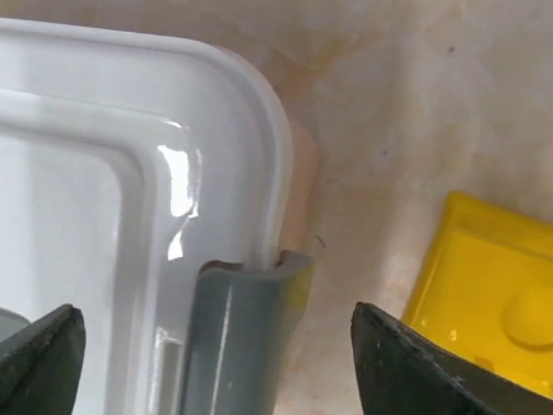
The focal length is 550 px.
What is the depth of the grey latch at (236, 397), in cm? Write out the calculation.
Actual span ≈ 2.5 cm
Edge pixels: (184, 389), (275, 404)
Apparent span = √((275 − 184)² + (404 − 389)²) = 92 px
Distance = focal length × actual span ÷ apparent span = 550 × 2.5 ÷ 92 = 14.9 cm
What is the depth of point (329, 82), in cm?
27.4
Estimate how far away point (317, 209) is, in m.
0.290
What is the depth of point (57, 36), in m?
0.150
